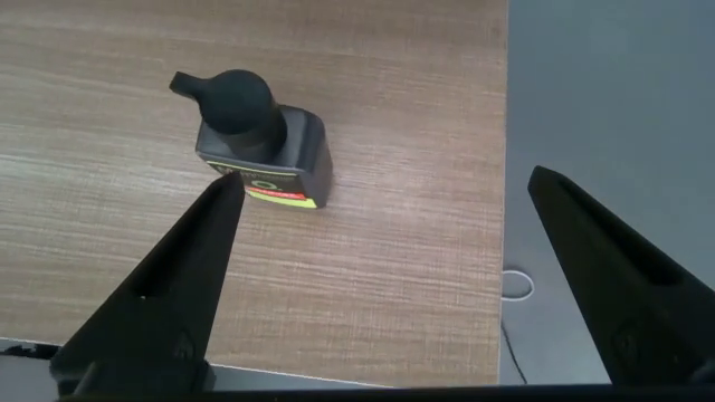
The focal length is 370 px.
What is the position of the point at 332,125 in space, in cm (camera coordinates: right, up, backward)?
(-2.0, 5.9, -29.4)

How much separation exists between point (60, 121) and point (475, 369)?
14.33 inches

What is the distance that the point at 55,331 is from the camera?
0.835 ft

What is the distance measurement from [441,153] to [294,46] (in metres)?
0.150

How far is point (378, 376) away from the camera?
0.252 meters

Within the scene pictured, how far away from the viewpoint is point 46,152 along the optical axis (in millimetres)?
278

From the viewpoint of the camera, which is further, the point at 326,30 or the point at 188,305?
the point at 326,30

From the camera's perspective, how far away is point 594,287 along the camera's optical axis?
8.9 centimetres

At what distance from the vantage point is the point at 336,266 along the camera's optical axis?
10.61 inches

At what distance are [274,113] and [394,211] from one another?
0.136 metres

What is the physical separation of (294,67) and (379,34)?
0.257 ft

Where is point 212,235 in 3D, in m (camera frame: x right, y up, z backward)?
(-0.038, -0.009, -0.095)

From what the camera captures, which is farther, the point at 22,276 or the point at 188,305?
the point at 22,276

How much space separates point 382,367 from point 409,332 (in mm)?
31

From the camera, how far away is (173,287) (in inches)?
3.04

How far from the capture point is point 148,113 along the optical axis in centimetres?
28.5

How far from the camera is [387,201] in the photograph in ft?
0.926

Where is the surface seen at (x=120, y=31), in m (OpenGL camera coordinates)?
(-0.194, 0.137, -0.295)

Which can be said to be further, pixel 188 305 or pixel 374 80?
pixel 374 80

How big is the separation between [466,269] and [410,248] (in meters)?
0.045

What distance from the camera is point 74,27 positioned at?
0.294m
